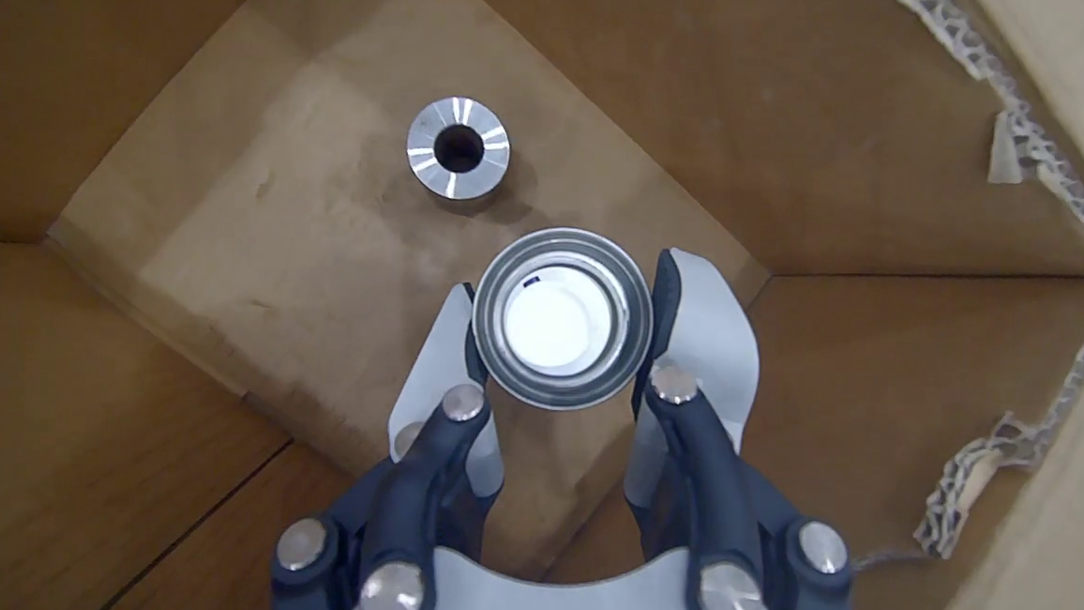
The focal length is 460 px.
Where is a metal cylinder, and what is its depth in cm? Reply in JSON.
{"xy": [459, 148], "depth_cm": 18.8}
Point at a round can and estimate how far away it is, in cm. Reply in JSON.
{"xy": [564, 313], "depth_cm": 10.5}
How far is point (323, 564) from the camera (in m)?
0.06
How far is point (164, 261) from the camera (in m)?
0.20
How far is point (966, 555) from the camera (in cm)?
10.2
